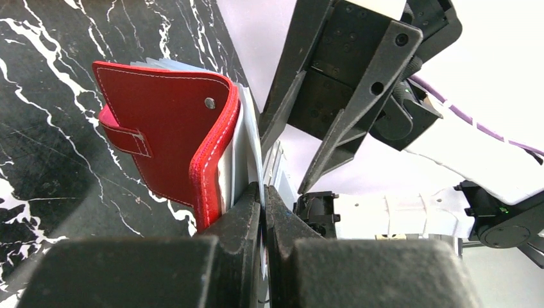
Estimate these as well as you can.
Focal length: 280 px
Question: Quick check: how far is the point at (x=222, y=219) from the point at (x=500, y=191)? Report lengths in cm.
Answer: 40.5 centimeters.

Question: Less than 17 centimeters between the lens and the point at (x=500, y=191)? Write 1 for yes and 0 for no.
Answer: 0

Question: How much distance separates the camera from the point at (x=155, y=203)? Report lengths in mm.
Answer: 288 millimeters.

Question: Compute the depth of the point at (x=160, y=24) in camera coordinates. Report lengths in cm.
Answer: 35.0 centimeters.

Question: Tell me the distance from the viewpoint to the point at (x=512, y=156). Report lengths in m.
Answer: 0.329 meters.

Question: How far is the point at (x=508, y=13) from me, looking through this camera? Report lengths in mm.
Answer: 481 millimeters.

